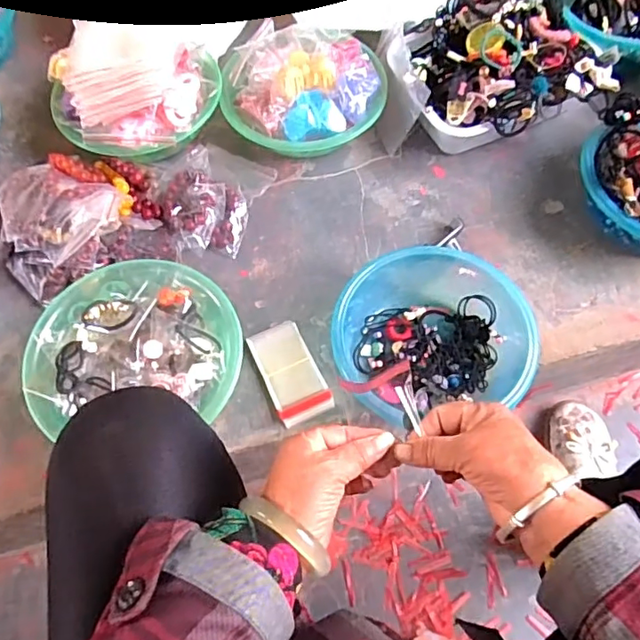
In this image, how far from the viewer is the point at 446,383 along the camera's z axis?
24.47 inches

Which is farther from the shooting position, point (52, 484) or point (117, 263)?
point (117, 263)

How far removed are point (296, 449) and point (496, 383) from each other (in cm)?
33.6

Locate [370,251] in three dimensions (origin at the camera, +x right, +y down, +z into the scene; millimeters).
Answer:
(69, -95, 751)

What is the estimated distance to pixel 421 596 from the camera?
72.6 centimetres

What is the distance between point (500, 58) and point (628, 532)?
0.631m

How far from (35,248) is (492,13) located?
688mm

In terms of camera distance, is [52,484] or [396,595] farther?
[396,595]

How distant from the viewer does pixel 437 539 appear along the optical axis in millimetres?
755

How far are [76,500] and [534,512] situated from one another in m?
0.315

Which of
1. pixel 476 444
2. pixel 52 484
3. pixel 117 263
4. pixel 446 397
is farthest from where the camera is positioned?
pixel 117 263

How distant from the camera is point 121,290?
0.688 metres

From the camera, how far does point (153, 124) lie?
743mm

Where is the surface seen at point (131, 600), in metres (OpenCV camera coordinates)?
(-0.111, 0.165, 0.319)

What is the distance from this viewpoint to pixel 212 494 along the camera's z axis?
42.5cm

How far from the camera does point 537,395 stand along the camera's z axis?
0.811 meters

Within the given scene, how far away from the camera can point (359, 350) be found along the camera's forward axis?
0.672 metres

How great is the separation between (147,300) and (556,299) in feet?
1.693

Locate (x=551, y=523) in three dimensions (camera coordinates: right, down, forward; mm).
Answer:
(141, 124, 332)

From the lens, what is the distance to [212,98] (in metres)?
0.774

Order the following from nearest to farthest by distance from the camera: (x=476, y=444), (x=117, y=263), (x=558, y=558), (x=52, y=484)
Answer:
(x=558, y=558)
(x=476, y=444)
(x=52, y=484)
(x=117, y=263)

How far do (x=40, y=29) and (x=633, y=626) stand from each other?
1157 mm

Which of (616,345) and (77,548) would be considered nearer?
(77,548)
